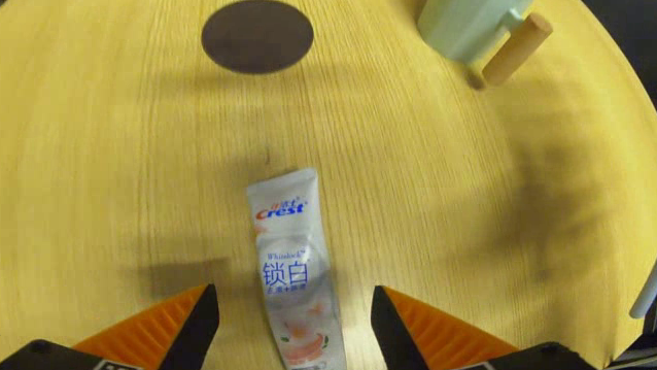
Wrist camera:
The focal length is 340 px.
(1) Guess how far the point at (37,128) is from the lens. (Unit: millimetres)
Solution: The depth is 199mm.
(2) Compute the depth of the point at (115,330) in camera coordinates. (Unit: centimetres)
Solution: It's roughly 9.5cm from the lens.
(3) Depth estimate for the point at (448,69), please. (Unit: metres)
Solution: The camera is 0.290m from the point at (448,69).
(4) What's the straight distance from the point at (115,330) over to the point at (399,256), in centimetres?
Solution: My estimate is 18.6cm.
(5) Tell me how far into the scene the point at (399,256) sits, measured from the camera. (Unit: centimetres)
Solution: Maybe 22.9cm.
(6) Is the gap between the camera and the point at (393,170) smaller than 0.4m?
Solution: yep
